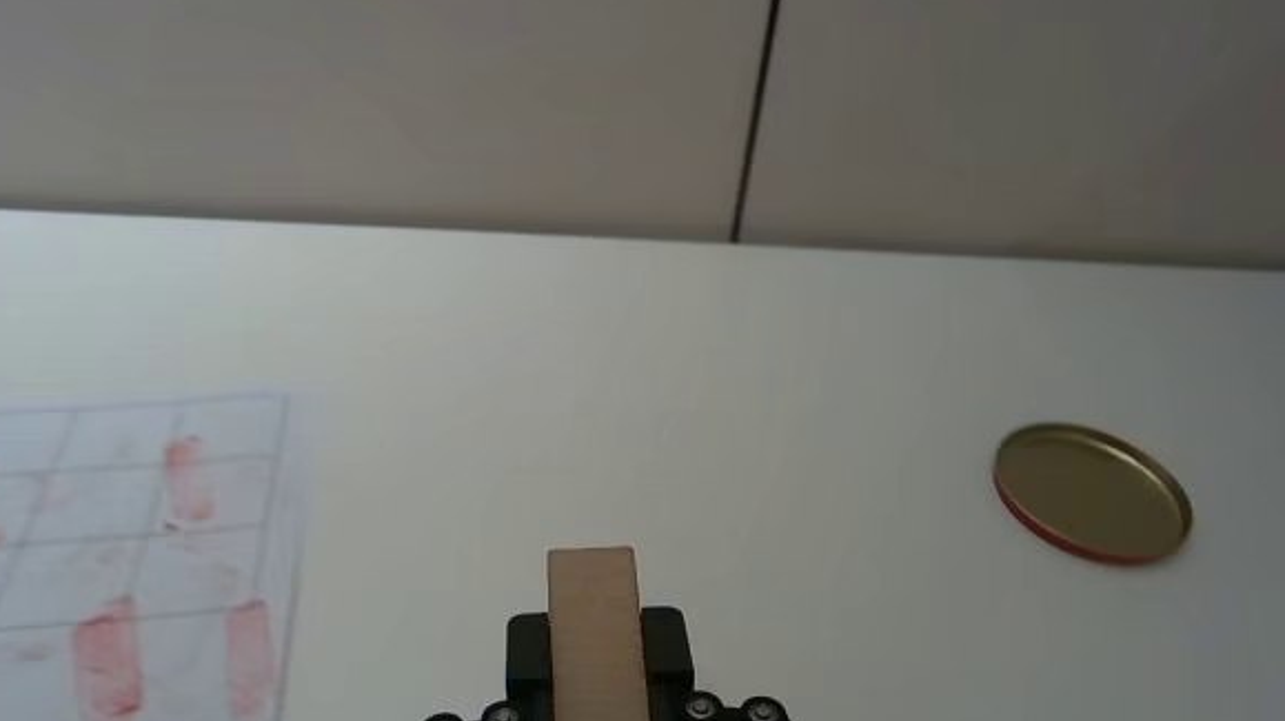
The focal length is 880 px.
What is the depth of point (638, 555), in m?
0.28
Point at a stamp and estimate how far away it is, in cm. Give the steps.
Position in the image: (595, 646)
Opposite edges: (550, 684), (648, 680)
Apparent size = sqrt((648 - 550)**2 + (684 - 680)**2) = 98 px
Physical size ~ 1.8 cm
Depth = focal length * physical size / apparent size = 880 * 1.8 / 98 = 16.2 cm
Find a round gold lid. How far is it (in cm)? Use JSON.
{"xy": [1090, 495], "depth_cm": 30.0}
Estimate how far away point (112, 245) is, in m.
0.38
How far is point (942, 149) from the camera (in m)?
0.38
